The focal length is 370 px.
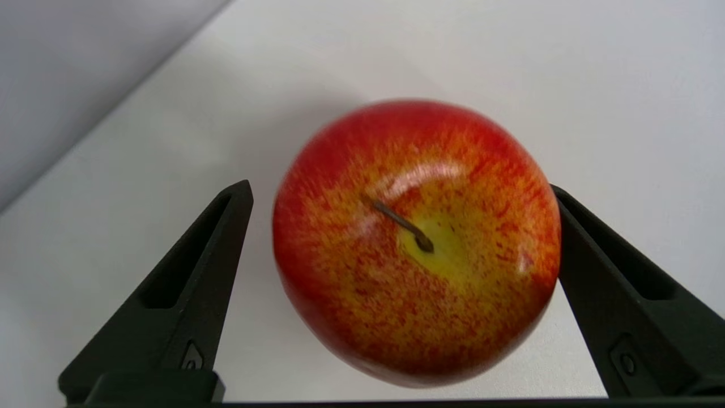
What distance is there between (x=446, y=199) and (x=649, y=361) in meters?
0.05

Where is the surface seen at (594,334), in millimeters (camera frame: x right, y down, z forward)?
(55, 31, 88)

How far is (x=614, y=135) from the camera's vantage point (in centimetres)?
16.7

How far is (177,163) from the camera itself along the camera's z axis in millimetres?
168

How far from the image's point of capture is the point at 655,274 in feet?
0.26

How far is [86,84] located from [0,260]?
3.51 inches

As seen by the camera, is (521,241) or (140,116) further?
(140,116)

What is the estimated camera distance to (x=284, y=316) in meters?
0.16

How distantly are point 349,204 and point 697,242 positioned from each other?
16.9cm

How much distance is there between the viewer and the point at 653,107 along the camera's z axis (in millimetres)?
168

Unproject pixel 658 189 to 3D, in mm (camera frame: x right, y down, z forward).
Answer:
(131, -9, 163)

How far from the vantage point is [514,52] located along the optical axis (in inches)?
6.80

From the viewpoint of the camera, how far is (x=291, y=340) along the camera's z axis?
0.16m

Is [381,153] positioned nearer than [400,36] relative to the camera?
Yes

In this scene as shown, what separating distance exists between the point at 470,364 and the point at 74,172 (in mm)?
188

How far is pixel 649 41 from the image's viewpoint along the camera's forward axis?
17.2 centimetres

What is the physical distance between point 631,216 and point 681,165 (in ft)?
0.11

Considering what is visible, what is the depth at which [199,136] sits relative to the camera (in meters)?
0.17

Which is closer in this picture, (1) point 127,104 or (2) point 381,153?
(2) point 381,153

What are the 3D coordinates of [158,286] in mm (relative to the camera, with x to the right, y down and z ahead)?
(-46, 17, 80)

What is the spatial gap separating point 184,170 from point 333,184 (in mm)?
115
